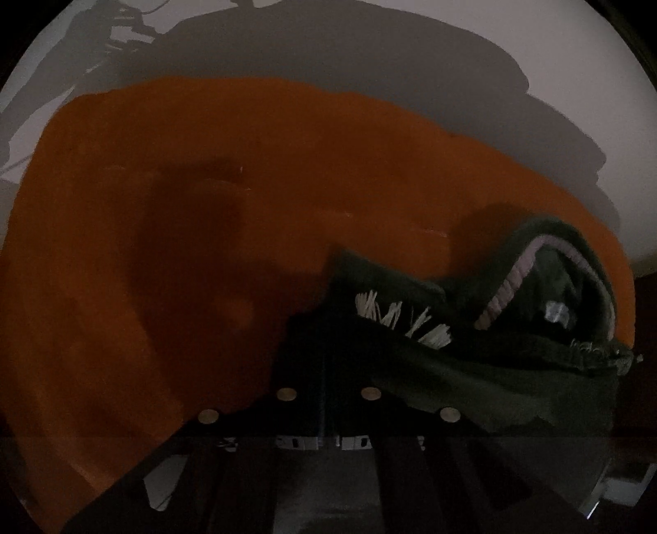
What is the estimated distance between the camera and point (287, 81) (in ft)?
0.727

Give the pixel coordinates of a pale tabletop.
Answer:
(596,123)

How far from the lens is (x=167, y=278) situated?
178 mm

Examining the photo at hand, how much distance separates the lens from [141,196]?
0.186 m

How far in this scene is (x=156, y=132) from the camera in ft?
0.654

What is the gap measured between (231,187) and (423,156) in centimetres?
19.0

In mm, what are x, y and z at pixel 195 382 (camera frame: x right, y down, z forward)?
(-102, 81, 164)

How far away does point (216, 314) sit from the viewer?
176 mm

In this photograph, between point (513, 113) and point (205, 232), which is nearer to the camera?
point (205, 232)

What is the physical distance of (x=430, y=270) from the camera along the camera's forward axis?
0.671ft

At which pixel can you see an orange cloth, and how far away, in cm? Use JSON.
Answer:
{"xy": [185, 214], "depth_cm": 18.7}

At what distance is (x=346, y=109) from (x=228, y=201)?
155 mm

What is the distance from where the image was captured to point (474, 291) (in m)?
0.190

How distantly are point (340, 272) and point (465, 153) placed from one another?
213 millimetres

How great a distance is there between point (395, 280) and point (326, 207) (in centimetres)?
8.0

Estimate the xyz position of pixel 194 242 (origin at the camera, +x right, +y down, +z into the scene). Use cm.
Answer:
(-10.8, -2.8, 18.4)

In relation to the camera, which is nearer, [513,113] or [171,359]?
[171,359]

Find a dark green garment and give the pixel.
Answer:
(493, 378)

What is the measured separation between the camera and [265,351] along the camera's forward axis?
17.3 cm
